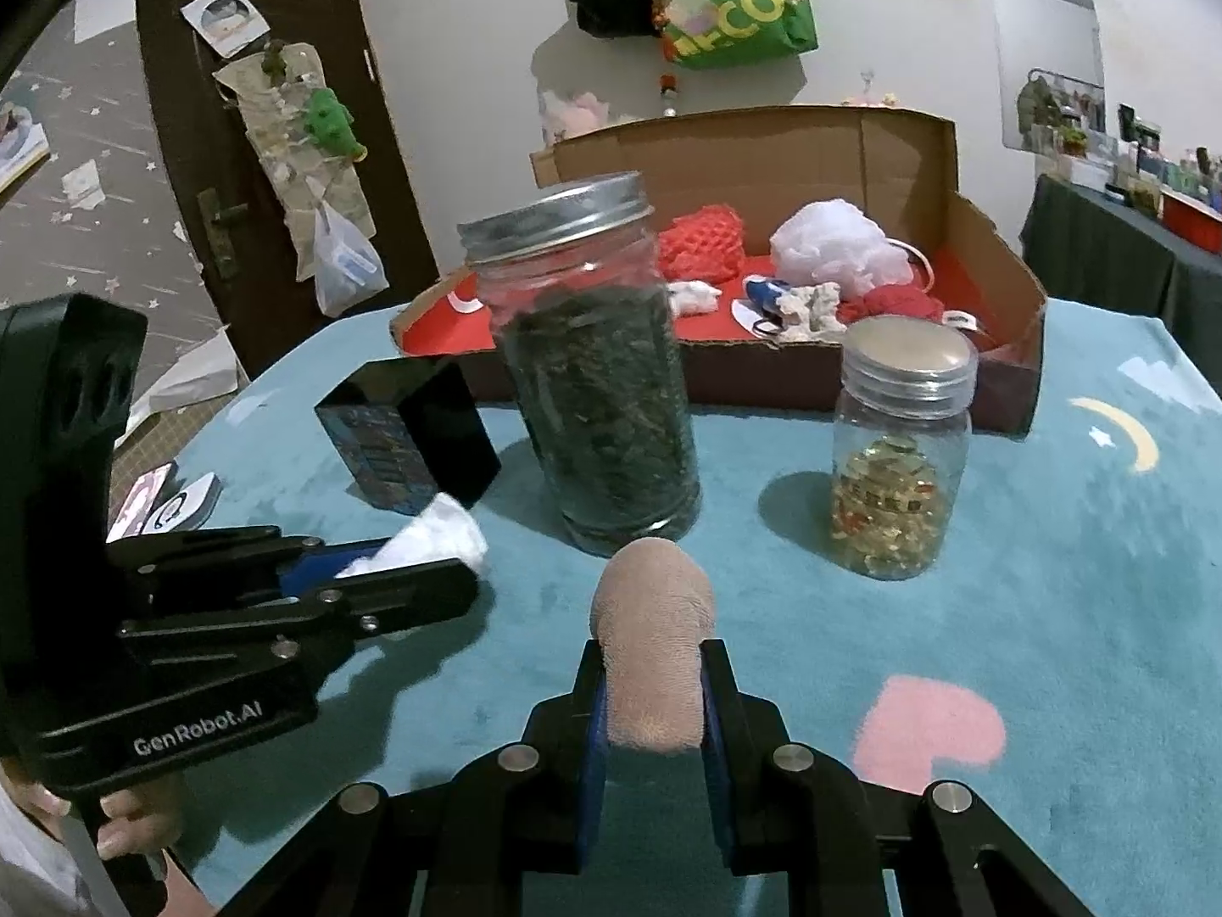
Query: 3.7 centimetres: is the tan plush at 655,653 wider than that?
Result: No
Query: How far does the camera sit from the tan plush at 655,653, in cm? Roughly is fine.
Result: About 10 centimetres.
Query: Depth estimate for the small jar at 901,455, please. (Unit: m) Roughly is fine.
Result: It's 0.13 metres away.
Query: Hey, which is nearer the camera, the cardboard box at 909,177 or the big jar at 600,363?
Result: The big jar is the nearer one.
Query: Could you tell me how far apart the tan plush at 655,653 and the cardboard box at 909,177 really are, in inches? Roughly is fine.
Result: It's about 17 inches.
